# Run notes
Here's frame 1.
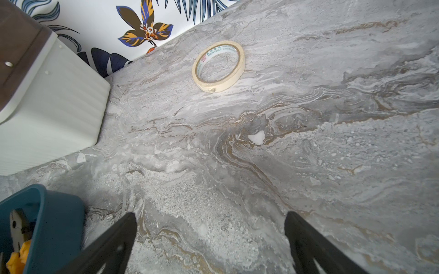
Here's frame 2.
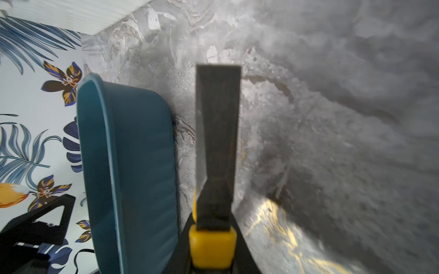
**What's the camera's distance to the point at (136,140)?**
13 cm

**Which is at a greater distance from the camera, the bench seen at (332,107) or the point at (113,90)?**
the point at (113,90)

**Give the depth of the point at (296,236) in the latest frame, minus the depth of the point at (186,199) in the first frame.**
-11 cm

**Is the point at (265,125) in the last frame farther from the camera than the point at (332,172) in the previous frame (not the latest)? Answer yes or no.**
no

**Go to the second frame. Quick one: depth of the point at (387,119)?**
6 cm

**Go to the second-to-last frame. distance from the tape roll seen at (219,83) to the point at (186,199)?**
17 cm

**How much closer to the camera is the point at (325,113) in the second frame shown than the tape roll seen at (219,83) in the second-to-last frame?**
17 cm

